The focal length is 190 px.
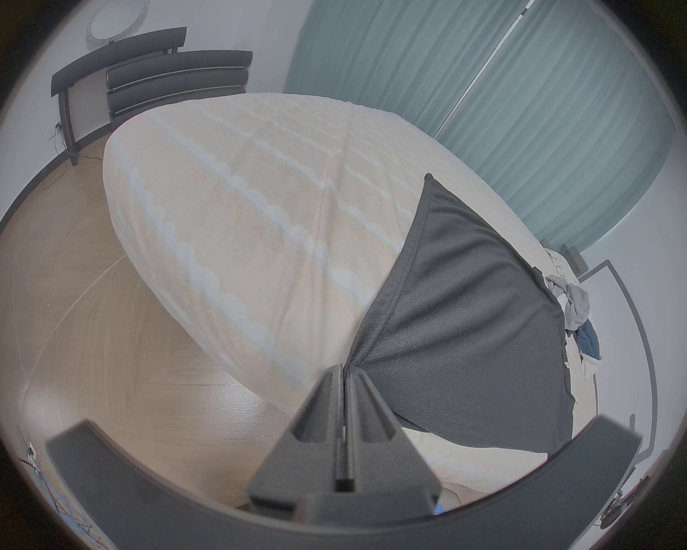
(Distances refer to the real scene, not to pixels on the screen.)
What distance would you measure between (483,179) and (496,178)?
0.358 feet

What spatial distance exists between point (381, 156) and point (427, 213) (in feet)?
0.532

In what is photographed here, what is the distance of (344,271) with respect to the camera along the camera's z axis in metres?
0.143

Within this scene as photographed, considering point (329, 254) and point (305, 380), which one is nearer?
point (305, 380)

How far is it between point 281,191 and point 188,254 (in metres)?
0.098

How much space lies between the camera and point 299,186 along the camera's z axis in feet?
0.569

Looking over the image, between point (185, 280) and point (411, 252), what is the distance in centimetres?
19.5

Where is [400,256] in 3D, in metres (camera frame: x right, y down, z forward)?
(0.055, -0.017, 0.172)

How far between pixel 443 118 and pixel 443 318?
1654 mm

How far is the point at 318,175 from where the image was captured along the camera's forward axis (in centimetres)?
19.5

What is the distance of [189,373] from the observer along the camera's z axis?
34.6cm

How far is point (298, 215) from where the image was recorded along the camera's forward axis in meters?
0.153

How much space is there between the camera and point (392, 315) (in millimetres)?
134

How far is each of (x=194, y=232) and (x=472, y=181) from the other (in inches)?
36.98

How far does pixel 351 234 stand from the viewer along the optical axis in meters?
0.168

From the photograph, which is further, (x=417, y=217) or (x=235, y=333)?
(x=417, y=217)

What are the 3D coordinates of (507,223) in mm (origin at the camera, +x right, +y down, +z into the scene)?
(627, -195, 545)

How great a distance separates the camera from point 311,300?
122 millimetres

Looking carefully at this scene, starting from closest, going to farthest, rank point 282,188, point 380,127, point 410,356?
point 410,356 < point 282,188 < point 380,127

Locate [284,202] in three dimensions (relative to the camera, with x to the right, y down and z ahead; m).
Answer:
(-0.052, -0.064, 0.155)

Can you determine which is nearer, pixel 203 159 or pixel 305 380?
pixel 305 380

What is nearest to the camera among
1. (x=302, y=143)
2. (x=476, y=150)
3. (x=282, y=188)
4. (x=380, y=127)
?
(x=282, y=188)

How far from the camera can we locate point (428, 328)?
14.1 centimetres
